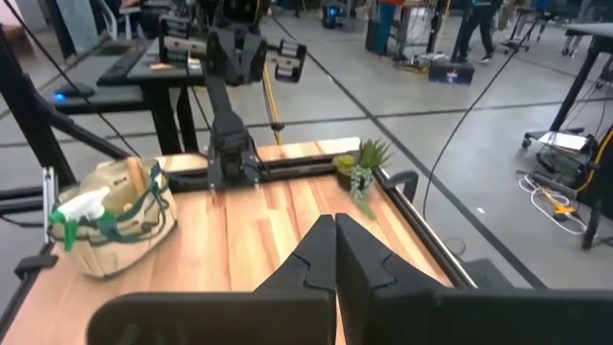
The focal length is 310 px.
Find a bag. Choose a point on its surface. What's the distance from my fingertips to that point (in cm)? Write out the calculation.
Where the fingertips would meet: at (333, 226), depth ≈ 10.9 cm
Bag: at (105, 252), depth ≈ 50.2 cm
Ahead = object depth - fingertip depth = 50.2 - 10.9 = 39.3 cm
Right of the fingertips ≈ -33.3 cm
Down from the fingertips ≈ 10.9 cm
Straight-line distance = √(ahead² + right² + down²) = √(39.3² + (-33.3)² + 10.9²) = 52.7 cm
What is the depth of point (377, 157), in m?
0.73
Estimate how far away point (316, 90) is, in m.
3.80
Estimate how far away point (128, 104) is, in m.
1.08
